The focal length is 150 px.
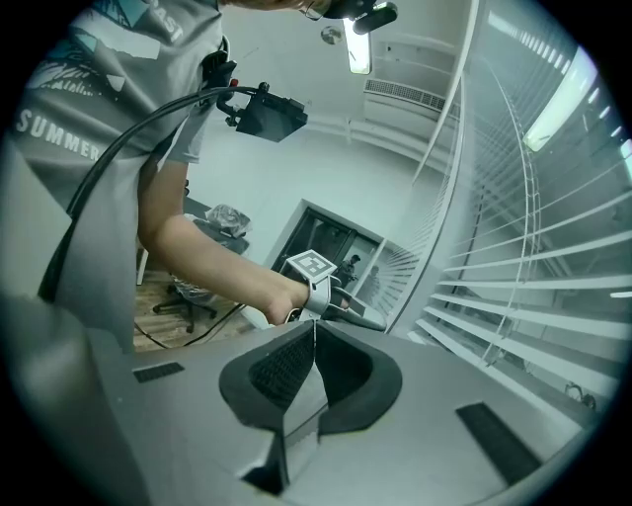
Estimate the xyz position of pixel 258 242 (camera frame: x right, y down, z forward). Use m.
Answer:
(-0.874, -0.136, 2.230)

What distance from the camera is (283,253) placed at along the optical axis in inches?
91.55

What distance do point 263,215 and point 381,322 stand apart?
91.37 inches

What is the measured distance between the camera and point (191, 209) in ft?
5.706

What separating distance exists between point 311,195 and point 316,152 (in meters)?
0.753

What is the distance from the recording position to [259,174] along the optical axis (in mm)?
2341

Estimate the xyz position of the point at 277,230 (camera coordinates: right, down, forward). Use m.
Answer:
(-0.538, -0.305, 2.151)

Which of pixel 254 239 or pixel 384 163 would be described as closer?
pixel 384 163

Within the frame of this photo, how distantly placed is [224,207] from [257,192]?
1.496m

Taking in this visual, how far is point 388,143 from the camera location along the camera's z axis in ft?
4.771

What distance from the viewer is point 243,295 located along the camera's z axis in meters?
0.200

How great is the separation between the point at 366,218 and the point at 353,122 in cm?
123.8

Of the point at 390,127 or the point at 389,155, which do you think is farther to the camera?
the point at 389,155

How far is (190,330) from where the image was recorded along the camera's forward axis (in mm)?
1040

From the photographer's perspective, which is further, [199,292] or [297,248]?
[297,248]

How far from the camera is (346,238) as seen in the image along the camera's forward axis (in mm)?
2072

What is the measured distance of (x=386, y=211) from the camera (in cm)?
174.2
